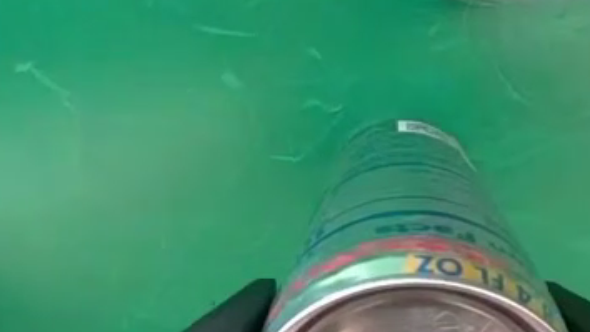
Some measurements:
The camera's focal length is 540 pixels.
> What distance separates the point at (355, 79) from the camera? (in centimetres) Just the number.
19.4
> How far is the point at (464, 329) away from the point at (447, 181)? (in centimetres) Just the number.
4.6
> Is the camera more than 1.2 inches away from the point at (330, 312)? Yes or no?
yes
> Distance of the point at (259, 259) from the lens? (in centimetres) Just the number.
21.7
